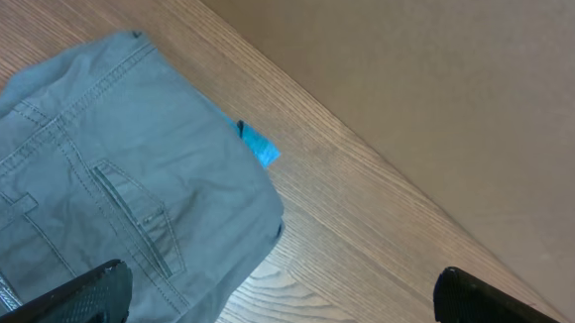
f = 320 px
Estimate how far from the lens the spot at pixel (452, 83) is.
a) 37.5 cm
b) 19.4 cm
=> a
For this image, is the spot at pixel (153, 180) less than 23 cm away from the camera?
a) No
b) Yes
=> a
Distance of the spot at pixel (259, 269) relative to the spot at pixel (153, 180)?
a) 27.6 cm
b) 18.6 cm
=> b
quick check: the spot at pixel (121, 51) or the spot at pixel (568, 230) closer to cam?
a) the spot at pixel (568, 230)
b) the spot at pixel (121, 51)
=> b
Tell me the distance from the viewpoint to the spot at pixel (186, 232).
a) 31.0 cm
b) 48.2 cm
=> a
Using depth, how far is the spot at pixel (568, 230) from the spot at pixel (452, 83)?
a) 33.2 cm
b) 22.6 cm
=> a
